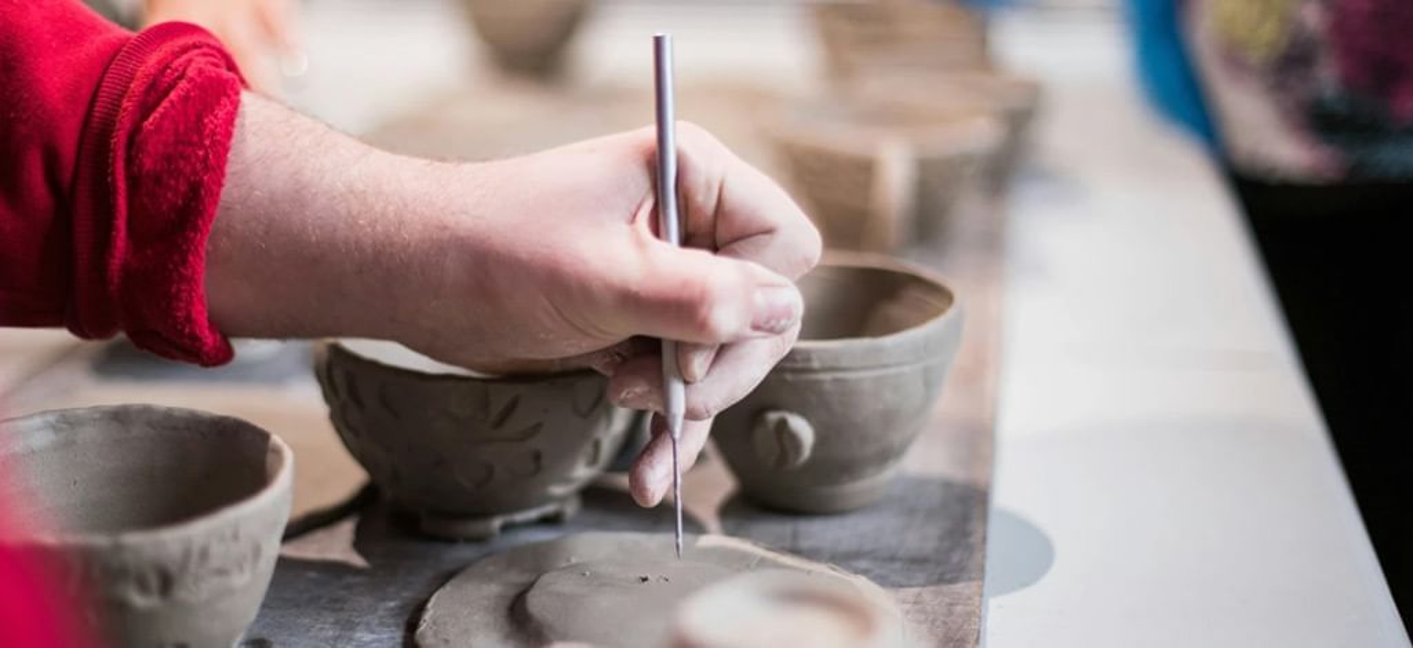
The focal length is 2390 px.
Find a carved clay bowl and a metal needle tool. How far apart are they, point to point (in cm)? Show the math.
Carved clay bowl: pixel (468, 436), depth: about 76.8 cm
Metal needle tool: pixel (670, 233), depth: about 71.0 cm
Gap across the image: about 9.1 cm
Depth gap = 76.8 - 71.0 = 5.8 cm
Distance = sqrt(gap across the image^2 + depth gap^2) = sqrt(9.1^2 + 5.8^2) = 10.8 cm
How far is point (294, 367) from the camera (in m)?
0.980
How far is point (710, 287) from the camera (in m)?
0.682
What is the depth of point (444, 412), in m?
0.765
